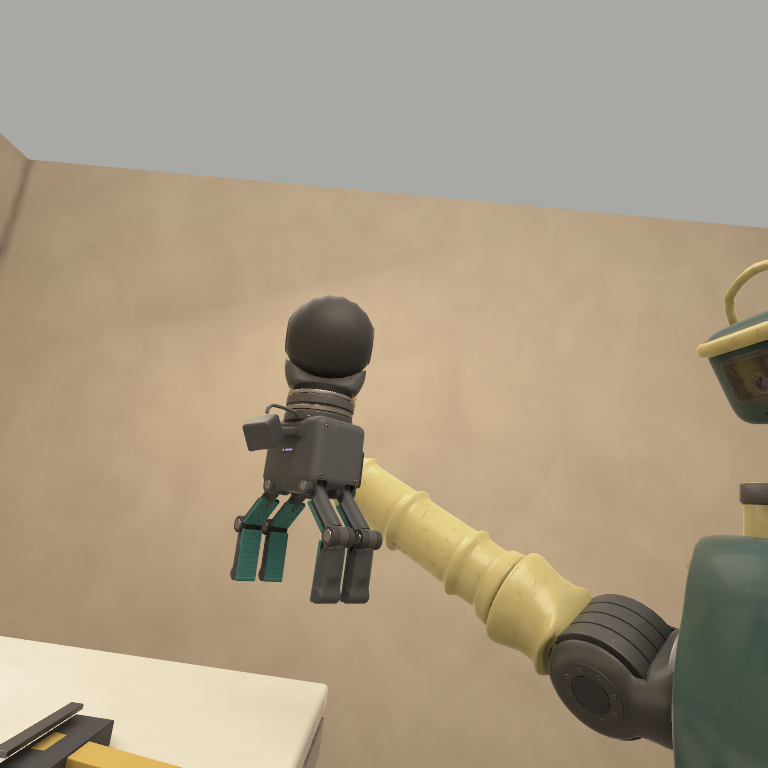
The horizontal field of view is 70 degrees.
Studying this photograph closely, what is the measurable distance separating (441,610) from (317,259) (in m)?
1.68

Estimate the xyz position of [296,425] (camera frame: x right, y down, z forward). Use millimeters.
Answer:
(-76, 36, 476)

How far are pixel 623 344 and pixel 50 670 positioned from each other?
2.38 meters

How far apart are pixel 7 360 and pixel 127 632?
1.38 metres

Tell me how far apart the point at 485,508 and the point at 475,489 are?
90mm

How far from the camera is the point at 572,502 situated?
2.35 metres

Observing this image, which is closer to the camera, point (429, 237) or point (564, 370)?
point (564, 370)

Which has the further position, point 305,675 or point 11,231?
point 11,231

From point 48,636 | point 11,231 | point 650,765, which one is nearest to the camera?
point 650,765

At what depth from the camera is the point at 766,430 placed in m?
2.39

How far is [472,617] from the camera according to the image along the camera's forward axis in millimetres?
2266

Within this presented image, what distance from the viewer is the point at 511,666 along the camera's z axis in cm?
222.1

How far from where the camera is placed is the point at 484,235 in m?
2.63

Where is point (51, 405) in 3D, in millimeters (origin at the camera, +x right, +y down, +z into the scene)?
(-1538, 99, 2524)

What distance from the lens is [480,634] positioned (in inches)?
88.63

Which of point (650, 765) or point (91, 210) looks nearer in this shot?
point (650, 765)

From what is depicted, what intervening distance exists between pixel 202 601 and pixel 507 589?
197.2cm

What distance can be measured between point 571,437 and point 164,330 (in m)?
1.94

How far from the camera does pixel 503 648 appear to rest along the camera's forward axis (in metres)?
2.24

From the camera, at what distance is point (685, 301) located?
2.53m

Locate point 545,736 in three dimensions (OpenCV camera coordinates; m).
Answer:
(0.640, 1.397, 2.163)

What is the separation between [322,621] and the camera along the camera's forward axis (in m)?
2.28

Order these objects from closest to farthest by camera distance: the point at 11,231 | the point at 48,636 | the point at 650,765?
the point at 650,765, the point at 48,636, the point at 11,231
